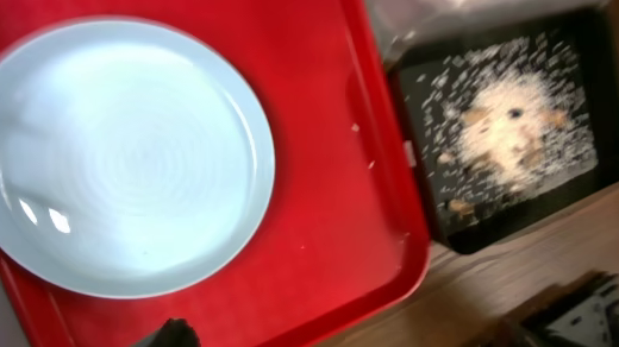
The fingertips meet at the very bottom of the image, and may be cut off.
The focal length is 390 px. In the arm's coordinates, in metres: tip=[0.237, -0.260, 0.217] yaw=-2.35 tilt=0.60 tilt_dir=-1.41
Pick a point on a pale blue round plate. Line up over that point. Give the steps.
Pale blue round plate: pixel (120, 155)
Going straight down, the gripper lands at: (238, 252)
Gap right in the picture ~ -0.080 m
Gap up in the picture ~ 0.068 m
Picture right, in the arm's axes = (cos(yaw), sin(yaw)) = (cos(-2.35), sin(-2.35)) = (-0.703, -0.711)
Picture up, in the arm's axes = (-sin(yaw), cos(yaw)) = (0.711, -0.703)
Move = gap right * picture right + gap up * picture up = -0.080 * (-0.703, -0.711) + 0.068 * (0.711, -0.703) = (0.105, 0.009) m
Goal = tip + move = (0.237, -0.260) + (0.105, 0.009) = (0.342, -0.251) m
Length of the move = sqrt(0.105**2 + 0.009**2) = 0.105 m
Already lined up (within 0.02 m)? 0.105 >= 0.02, so no
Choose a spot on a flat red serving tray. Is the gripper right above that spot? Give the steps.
Flat red serving tray: pixel (320, 245)
Going straight down, the gripper lands at: (238, 252)
Gap right in the picture ~ 0.067 m
Gap up in the picture ~ 0.003 m
Picture right, in the arm's axes = (cos(yaw), sin(yaw)) = (cos(-2.35), sin(-2.35)) = (-0.703, -0.711)
Picture up, in the arm's axes = (-sin(yaw), cos(yaw)) = (0.711, -0.703)
Move = gap right * picture right + gap up * picture up = 0.067 * (-0.703, -0.711) + 0.003 * (0.711, -0.703) = (-0.045, -0.050) m
Goal = tip + move = (0.237, -0.260) + (-0.045, -0.050) = (0.192, -0.310) m
Length of the move = sqrt((-0.045)**2 + (-0.050)**2) = 0.067 m
Lined up (within 0.02 m)? 0.067 >= 0.02, so no
